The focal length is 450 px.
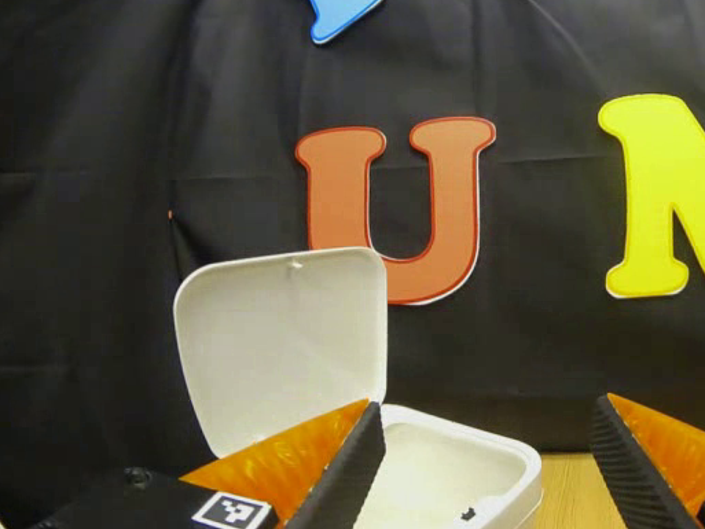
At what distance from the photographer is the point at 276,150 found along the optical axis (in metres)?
0.708

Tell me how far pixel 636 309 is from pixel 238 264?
1.692 ft

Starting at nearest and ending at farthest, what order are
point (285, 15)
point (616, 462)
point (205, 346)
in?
point (616, 462), point (205, 346), point (285, 15)

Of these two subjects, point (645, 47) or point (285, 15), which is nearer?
point (645, 47)

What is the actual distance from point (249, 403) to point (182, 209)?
0.569 m

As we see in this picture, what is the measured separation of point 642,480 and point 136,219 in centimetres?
81.4

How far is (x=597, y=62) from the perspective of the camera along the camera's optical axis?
0.502 metres

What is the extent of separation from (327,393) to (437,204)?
1.180 feet

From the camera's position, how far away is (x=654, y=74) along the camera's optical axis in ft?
1.533

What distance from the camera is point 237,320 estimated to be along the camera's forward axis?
29.2 centimetres

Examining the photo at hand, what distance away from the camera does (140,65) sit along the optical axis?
2.291ft

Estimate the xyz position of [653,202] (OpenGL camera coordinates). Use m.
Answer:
(0.400, 0.090, -0.484)

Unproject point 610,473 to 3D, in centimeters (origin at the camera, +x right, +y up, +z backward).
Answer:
(7.1, -7.7, -10.4)

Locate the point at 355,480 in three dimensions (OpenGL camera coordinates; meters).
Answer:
(-0.004, -0.073, -0.119)

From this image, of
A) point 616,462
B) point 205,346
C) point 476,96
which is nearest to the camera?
point 616,462

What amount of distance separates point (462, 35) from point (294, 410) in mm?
615

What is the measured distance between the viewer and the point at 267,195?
71.6 cm

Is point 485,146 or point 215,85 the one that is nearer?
point 485,146

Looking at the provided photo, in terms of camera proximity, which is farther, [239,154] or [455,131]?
[239,154]

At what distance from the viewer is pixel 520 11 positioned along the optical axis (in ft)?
1.762

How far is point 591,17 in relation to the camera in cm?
49.5

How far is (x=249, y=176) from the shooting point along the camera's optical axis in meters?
0.724

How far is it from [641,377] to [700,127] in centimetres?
43.2
